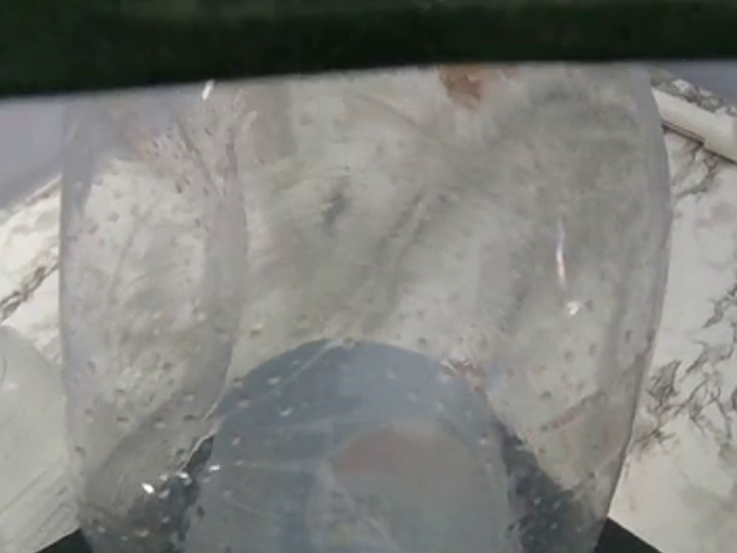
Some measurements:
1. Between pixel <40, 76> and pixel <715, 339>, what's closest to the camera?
Pixel <40, 76> is nearer.
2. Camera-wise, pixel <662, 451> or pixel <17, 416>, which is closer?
pixel <17, 416>
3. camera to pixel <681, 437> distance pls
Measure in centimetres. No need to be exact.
Roughly 55cm.
